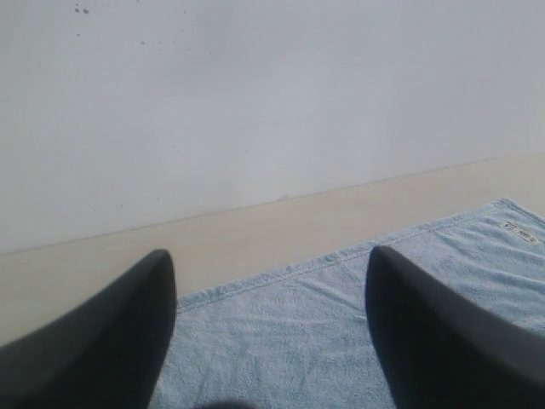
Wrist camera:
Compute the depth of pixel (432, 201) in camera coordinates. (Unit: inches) 31 inches
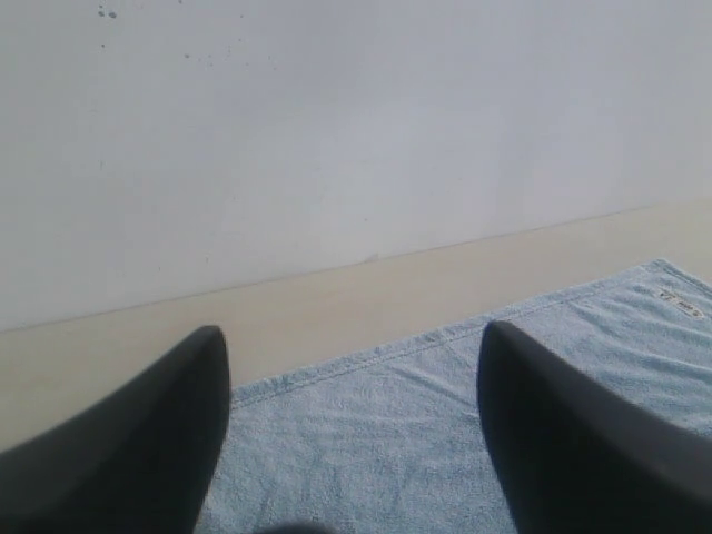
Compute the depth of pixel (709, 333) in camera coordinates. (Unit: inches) 25 inches
